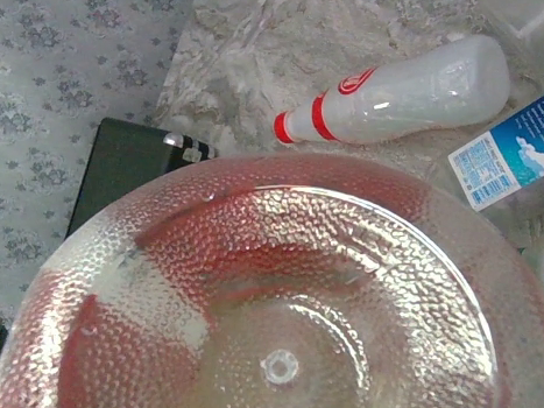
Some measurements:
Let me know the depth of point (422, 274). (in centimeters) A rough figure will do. Close to 7 cm.
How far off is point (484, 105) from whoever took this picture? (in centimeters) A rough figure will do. About 28 cm from the camera.
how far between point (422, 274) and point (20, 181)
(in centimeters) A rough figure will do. Approximately 66 cm.
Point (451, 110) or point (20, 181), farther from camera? Point (20, 181), I'd say.
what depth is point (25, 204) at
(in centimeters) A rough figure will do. About 64 cm from the camera.
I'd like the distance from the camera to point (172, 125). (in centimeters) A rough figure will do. Close to 62 cm.
